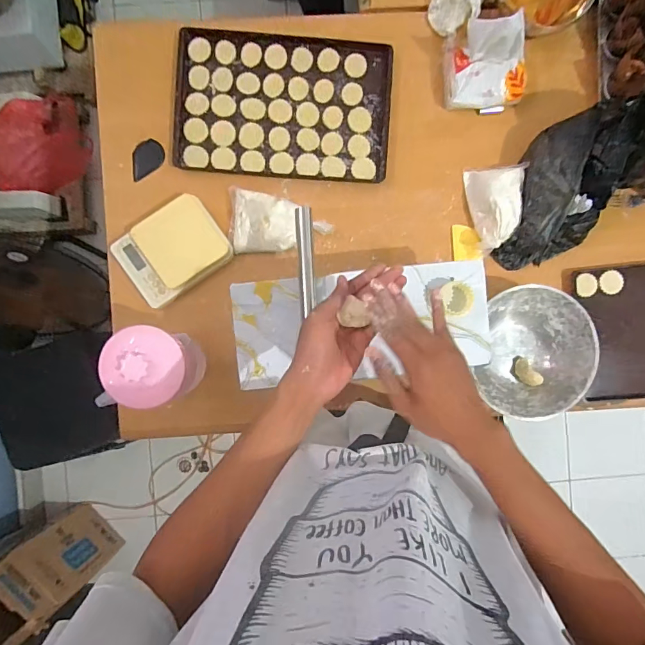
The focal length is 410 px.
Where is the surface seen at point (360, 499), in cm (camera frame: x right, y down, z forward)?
(3.6, 16.4, 36.9)

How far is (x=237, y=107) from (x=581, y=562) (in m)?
0.828

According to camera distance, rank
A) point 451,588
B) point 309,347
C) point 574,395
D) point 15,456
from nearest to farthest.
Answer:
1. point 451,588
2. point 309,347
3. point 574,395
4. point 15,456

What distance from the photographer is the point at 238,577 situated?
266 mm

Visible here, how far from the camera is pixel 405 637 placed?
0.214m

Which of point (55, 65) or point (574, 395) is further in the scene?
point (55, 65)

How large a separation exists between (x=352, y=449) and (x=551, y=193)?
55.2cm

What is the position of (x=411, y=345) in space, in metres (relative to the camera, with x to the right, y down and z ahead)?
(0.088, 0.024, 0.399)

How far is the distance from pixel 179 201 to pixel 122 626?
63.5cm

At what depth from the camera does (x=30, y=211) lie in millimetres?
1417

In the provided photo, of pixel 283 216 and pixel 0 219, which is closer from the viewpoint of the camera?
pixel 283 216

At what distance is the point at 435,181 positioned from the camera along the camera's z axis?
0.760 metres

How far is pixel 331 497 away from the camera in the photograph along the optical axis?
376 millimetres

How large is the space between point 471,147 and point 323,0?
90.9 centimetres

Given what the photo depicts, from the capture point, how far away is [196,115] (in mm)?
781

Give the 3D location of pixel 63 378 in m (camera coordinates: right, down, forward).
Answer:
(-0.701, 0.158, 1.157)

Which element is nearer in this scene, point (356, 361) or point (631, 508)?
point (356, 361)

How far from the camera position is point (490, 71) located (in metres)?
0.716

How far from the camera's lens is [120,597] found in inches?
12.09

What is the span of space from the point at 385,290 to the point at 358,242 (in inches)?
13.68

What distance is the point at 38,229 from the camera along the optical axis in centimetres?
144.2

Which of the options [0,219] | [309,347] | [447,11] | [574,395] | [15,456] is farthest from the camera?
[0,219]

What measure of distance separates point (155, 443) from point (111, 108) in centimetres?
107.0
